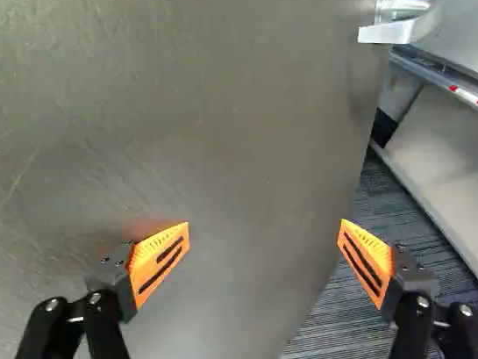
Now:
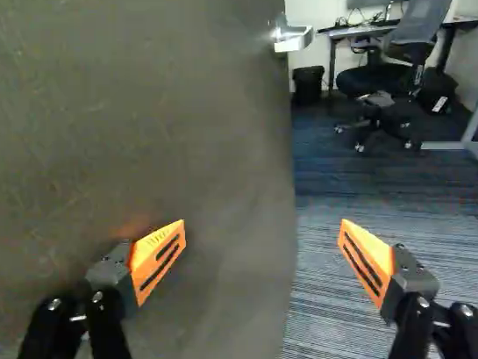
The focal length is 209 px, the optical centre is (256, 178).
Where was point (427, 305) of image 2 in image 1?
on the gripper
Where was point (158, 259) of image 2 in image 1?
on the gripper
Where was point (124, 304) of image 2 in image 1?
on the gripper
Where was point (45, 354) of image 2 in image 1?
on the gripper
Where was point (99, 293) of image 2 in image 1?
on the gripper
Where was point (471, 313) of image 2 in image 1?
on the gripper
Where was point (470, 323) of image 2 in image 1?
on the gripper
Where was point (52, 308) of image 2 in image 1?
on the gripper
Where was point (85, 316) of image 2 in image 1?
on the gripper
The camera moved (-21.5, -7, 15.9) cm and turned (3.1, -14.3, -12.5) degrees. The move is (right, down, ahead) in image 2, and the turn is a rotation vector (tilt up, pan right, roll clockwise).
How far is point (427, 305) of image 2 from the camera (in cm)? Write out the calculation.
In image 1: it moves with the camera, so can't triangulate
Depth ≈ 10.2 cm
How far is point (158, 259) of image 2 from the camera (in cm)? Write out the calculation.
In image 1: it moves with the camera, so can't triangulate
Depth ≈ 14.9 cm
